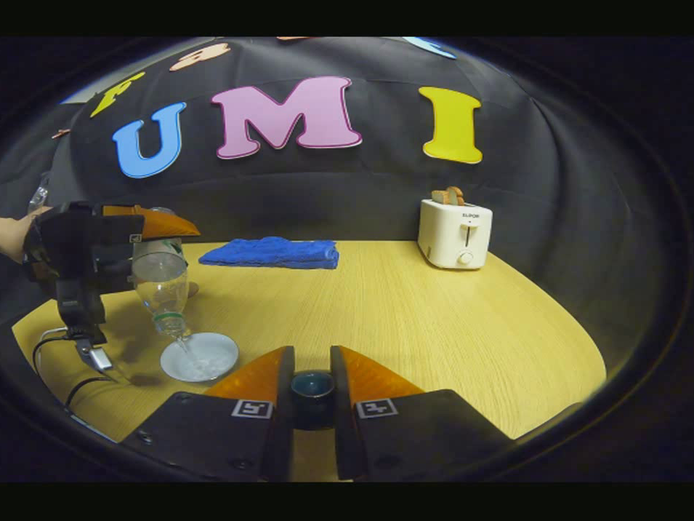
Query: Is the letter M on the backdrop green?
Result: No, it's pink
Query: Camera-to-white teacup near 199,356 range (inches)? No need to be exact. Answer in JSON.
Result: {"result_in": 7}
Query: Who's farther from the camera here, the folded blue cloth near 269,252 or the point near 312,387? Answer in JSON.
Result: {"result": "folded blue cloth"}
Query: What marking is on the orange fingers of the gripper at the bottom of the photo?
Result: Small black-and-white square markers
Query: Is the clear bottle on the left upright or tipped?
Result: Tipped, with its mouth pointing down
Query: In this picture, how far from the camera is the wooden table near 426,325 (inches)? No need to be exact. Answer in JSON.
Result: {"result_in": 12}
